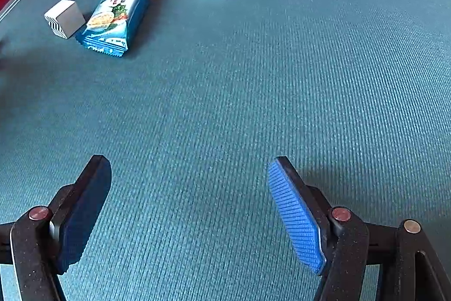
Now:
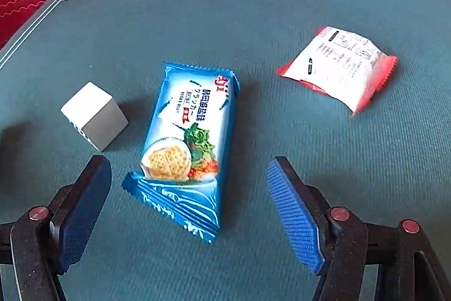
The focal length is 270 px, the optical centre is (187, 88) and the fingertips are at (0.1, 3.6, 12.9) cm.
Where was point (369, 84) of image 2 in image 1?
out of view
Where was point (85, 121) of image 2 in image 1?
[56, 15]
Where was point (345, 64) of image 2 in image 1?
out of view
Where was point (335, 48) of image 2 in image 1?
out of view
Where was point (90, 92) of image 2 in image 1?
[61, 3]
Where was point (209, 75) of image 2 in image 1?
out of view
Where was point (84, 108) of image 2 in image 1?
[56, 10]
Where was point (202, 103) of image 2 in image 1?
out of view
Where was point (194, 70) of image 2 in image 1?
out of view
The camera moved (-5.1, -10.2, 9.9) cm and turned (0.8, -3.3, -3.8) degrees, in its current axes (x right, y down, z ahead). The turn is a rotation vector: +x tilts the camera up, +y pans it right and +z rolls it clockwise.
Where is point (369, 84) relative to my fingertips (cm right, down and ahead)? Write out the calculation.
Match in image 1: out of view, so can't triangulate
Depth ≈ 14.7 cm
Right of the camera ≈ 11.8 cm
Down from the camera ≈ -0.2 cm
From the fingertips = (right, down, depth) − fingertips = (11.8, -0.2, 14.7) − (0.1, 3.6, 12.9) = (11.7, -3.8, 1.8) cm
Between the fingers? no
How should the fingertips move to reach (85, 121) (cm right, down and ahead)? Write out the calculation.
Match in image 1: (56, 15)
Lens distortion: too large to triangulate
Depth ≈ 16.2 cm
Right of the camera ≈ -6.5 cm
Down from the camera ≈ 2.1 cm
From the fingertips = (right, down, depth) − fingertips = (-6.5, 2.1, 16.2) − (0.1, 3.6, 12.9) = (-6.6, -1.5, 3.3) cm
Between the fingers? no
